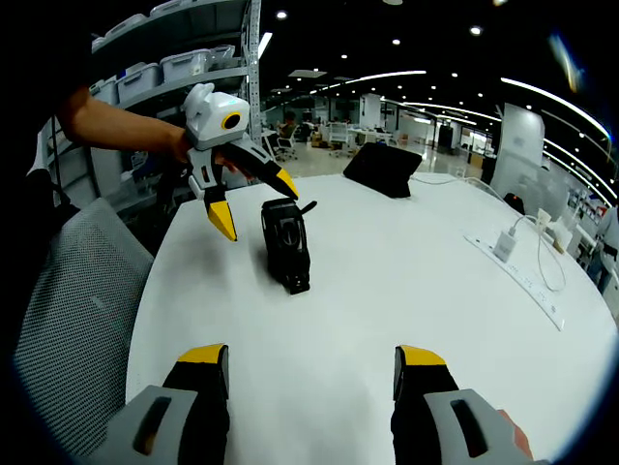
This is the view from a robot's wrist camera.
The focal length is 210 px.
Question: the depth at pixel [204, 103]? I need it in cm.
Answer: 17.0 centimetres

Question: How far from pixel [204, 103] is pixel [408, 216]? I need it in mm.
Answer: 419 millimetres

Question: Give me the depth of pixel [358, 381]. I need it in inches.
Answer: 5.9 inches

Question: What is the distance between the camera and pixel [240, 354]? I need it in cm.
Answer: 17.0 centimetres

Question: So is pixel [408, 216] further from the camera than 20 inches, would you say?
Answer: no

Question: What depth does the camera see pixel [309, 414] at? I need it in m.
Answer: 0.125 metres

